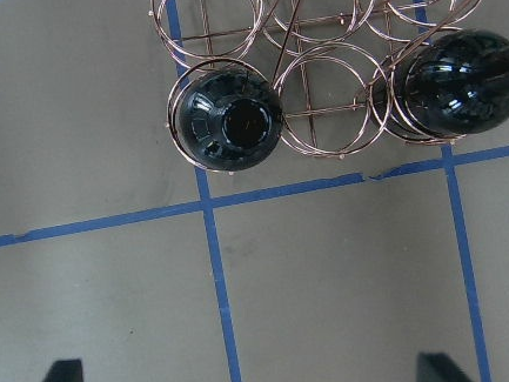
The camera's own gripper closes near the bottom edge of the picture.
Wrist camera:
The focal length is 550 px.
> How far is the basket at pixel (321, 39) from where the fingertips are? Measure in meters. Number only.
0.426
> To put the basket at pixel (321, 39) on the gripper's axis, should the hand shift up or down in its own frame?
up
